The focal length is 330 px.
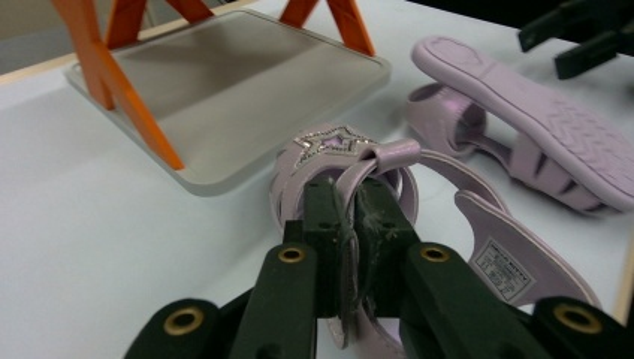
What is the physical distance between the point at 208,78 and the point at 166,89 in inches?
1.59

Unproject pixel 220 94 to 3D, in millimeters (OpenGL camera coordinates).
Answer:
(-89, 78, -299)

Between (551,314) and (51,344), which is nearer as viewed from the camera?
(551,314)

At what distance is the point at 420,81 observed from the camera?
13.44 inches

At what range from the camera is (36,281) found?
181 mm

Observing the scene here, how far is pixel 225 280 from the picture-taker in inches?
7.25

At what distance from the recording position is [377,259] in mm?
77

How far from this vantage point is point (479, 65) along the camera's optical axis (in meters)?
0.23

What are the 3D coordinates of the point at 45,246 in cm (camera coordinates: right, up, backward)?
(-16.6, -4.1, -19.7)

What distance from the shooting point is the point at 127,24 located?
35.9 cm

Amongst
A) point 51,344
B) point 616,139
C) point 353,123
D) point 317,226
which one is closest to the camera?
point 317,226

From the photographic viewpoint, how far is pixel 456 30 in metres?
0.44

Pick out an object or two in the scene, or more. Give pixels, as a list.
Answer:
- upright sandal (329,145)

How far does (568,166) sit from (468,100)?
7.4cm

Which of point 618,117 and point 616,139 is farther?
point 618,117

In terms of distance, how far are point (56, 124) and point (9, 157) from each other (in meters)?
0.04

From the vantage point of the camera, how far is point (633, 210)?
0.625 feet

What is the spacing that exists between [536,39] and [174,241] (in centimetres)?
38.0
